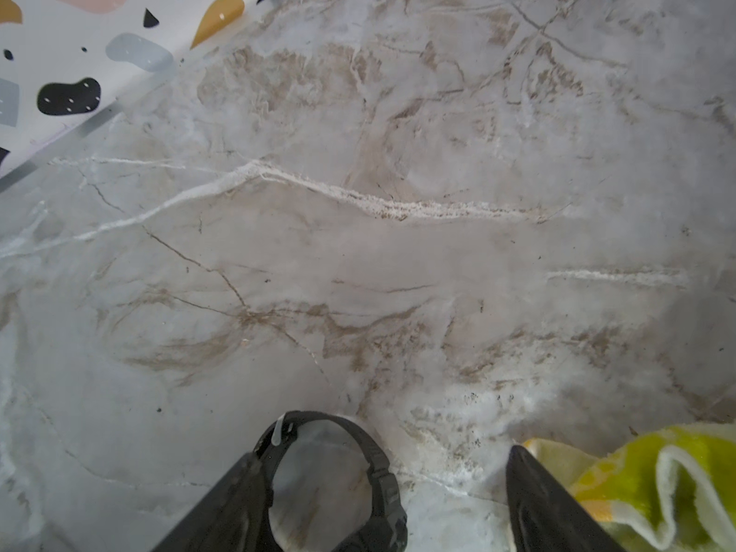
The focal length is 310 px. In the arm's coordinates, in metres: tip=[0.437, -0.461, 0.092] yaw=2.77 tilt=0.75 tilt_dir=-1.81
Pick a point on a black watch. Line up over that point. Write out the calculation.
Black watch: at (383, 482)
Where the gripper would land: (395, 429)
Gap right in the picture ≈ -0.005 m
Gap up in the picture ≈ -0.018 m
Picture right, in the arm's axes = (cos(yaw), sin(yaw)) = (cos(2.77), sin(2.77)) = (-0.932, 0.363)
Picture up, in the arm's axes = (-sin(yaw), cos(yaw)) = (-0.363, -0.932)
Move = gap right · picture right + gap up · picture up = -0.005 · (-0.932, 0.363) + (-0.018) · (-0.363, -0.932) = (0.011, 0.015) m
Goal = tip + move = (0.437, -0.461) + (0.011, 0.015) = (0.448, -0.446) m
Length of the move = √(0.011² + 0.015²) = 0.019 m
Already lined up (within 0.02 m)? 0.019 < 0.02, so yes
